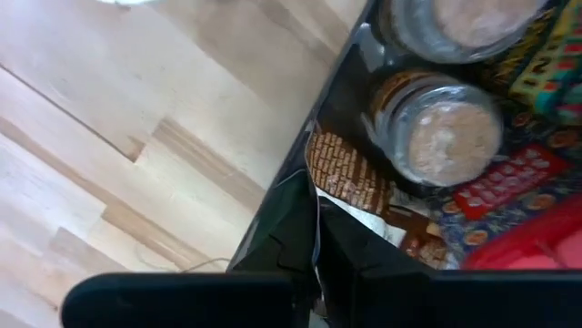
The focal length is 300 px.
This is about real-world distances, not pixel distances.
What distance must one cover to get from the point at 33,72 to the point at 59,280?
0.574 feet

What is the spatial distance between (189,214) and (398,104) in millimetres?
158

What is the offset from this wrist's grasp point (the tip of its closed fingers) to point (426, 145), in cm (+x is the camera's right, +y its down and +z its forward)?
(3.7, -2.4, -0.7)

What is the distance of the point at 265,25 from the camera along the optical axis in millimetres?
153

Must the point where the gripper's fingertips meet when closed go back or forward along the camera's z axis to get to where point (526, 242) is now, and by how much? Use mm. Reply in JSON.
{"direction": "back", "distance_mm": 21}

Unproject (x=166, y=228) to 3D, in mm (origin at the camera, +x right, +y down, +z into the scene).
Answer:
(-89, 48, 214)

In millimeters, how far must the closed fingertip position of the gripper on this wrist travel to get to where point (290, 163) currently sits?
76

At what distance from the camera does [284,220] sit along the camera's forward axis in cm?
8.3

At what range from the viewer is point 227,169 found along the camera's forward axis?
18.9 centimetres

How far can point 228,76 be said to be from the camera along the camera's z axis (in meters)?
0.17

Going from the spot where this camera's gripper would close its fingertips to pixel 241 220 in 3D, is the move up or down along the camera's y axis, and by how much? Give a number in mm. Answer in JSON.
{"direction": "down", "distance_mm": 21}

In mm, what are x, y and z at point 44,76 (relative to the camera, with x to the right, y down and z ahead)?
(-148, -52, 177)

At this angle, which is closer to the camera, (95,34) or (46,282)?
(95,34)

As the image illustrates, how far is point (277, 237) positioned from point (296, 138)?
109mm

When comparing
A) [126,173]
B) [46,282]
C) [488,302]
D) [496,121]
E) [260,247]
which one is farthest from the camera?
[46,282]

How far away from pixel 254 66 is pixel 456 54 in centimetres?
10.1

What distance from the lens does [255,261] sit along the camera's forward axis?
0.06m

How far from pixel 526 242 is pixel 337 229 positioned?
6.0 centimetres

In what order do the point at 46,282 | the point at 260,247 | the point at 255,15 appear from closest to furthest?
the point at 260,247, the point at 255,15, the point at 46,282

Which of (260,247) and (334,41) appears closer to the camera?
(260,247)

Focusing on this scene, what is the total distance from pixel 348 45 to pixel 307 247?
0.388 feet

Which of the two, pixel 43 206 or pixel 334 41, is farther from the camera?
pixel 43 206

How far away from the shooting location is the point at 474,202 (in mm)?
112

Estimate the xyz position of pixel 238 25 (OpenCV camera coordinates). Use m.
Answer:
(-0.026, -0.072, 0.154)

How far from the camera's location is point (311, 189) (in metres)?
0.11

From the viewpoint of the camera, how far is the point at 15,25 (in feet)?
0.55

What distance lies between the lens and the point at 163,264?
0.23 meters
